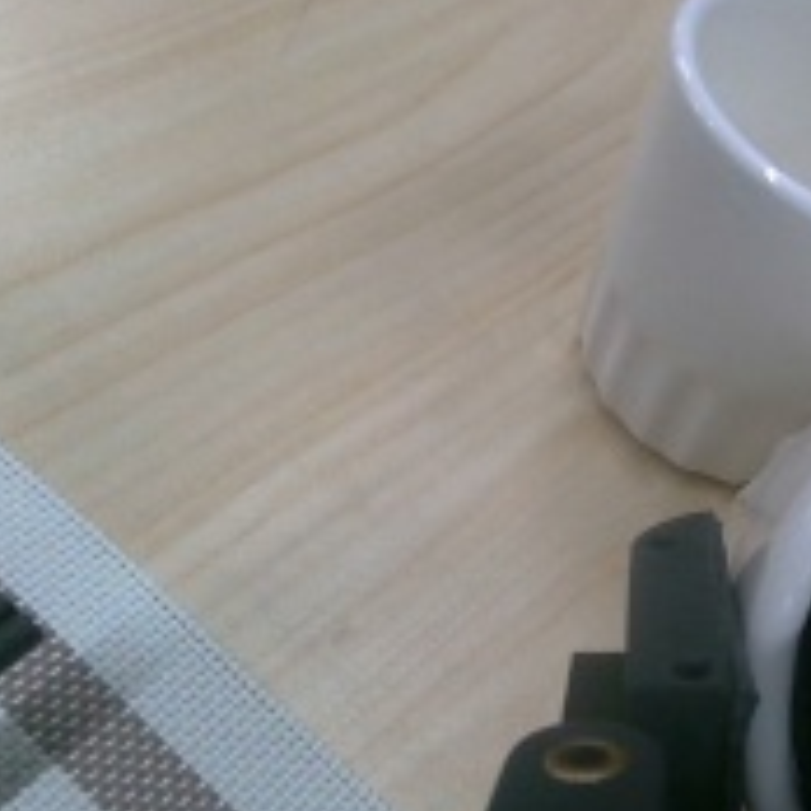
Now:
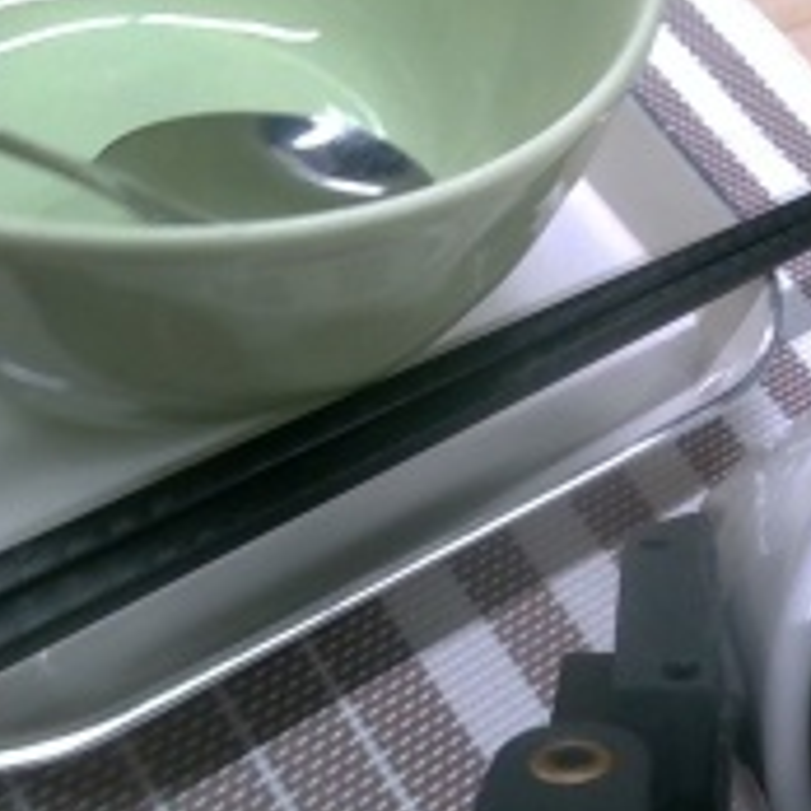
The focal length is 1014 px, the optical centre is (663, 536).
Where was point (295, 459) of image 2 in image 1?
out of view
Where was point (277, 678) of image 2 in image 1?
out of view
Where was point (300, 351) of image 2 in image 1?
out of view
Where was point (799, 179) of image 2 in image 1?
out of view
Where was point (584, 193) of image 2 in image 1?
out of view
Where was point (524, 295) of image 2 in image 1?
out of view
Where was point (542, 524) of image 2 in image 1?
out of view
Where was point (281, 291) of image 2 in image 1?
out of view
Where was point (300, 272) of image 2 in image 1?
out of view
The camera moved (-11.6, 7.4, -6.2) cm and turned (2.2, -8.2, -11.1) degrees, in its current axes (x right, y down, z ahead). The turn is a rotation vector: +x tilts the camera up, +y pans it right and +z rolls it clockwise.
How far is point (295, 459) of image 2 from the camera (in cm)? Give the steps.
In image 1: out of view, so can't triangulate
Estimated depth ≈ 12.7 cm
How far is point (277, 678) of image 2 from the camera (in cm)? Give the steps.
In image 1: out of view, so can't triangulate
Estimated depth ≈ 13.8 cm
